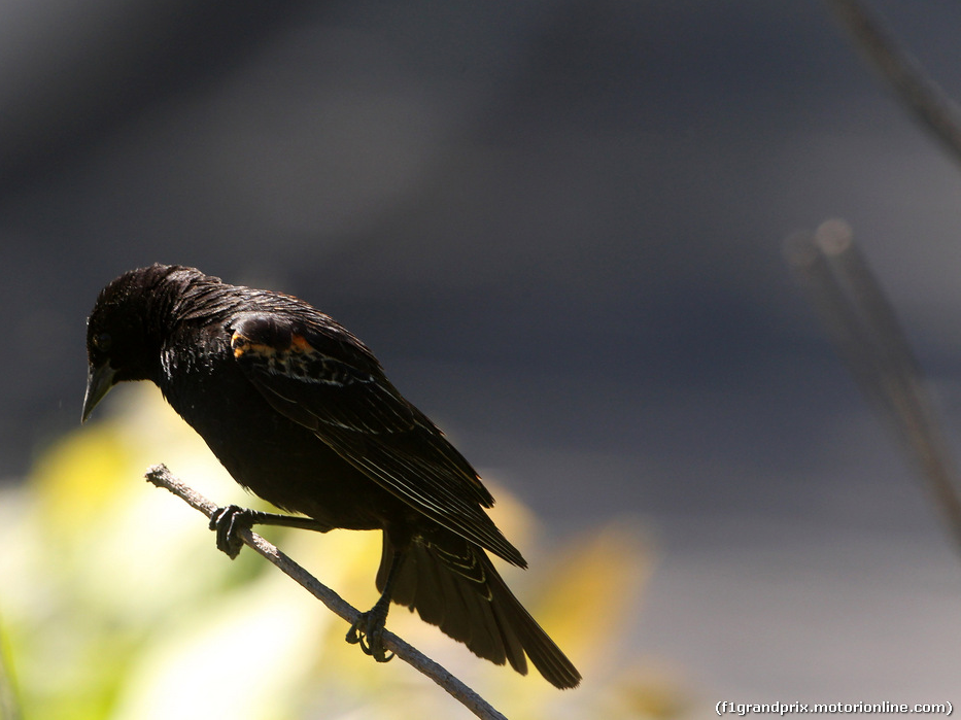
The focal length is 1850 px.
what is distance of the red-winged blackbird to the camera
A: 56.4 cm
B: 111.3 cm
C: 28.6 cm
D: 219.6 cm
Answer: A
What's the z-distance of pixel (x=198, y=354) from the camera?
A: 57.4 cm
B: 83.3 cm
Answer: A
Give me the depth of pixel (x=363, y=546).
A: 84.9 cm
B: 59.1 cm
Answer: B
I want to know how far pixel (x=276, y=363) is from the camera.
A: 121.8 cm
B: 56.7 cm
Answer: B
